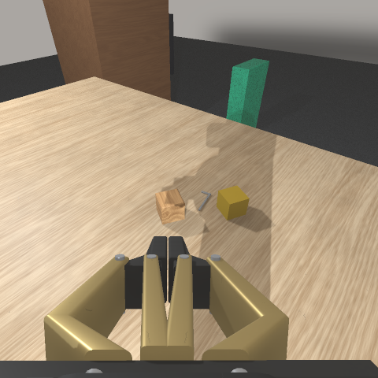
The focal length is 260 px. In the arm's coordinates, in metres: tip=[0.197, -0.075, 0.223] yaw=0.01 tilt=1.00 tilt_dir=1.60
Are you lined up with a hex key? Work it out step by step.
Hex key: pixel (205, 200)
Where the gripper would land if it went straight down: (172, 349)
Offset right in the image ≈ 0.056 m
Offset up in the image ≈ 0.220 m
Image right, in the arm's axes = (cos(yaw), sin(yaw)) = (cos(0.01), sin(0.01)) = (1.000, 0.010)
Image up, in the arm's axes = (-sin(yaw), cos(yaw)) = (-0.010, 1.000)
Move = offset right · image right + offset up · image up = 0.056 · (1.000, 0.010) + 0.220 · (-0.010, 1.000) = (0.054, 0.221) m
Goal = tip + move = (0.197, -0.075) + (0.054, 0.221) = (0.251, 0.146) m
Length of the move = √(0.054² + 0.221²) = 0.228 m
Lined up (within 0.02 m)? 0.228 ≥ 0.02, so no
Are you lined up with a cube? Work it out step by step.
Cube: pixel (170, 206)
Where the gripper would land if it went straight down: (172, 349)
Offset right in the image ≈ -0.001 m
Offset up in the image ≈ 0.174 m
Image right, in the arm's axes = (cos(yaw), sin(yaw)) = (cos(0.01), sin(0.01)) = (1.000, 0.010)
Image up, in the arm's axes = (-sin(yaw), cos(yaw)) = (-0.010, 1.000)
Move = offset right · image right + offset up · image up = -0.001 · (1.000, 0.010) + 0.174 · (-0.010, 1.000) = (-0.003, 0.174) m
Goal = tip + move = (0.197, -0.075) + (-0.003, 0.174) = (0.194, 0.099) m
Length of the move = √((-0.003)² + 0.174²) = 0.174 m
Lined up (within 0.02 m)? 0.174 ≥ 0.02, so no
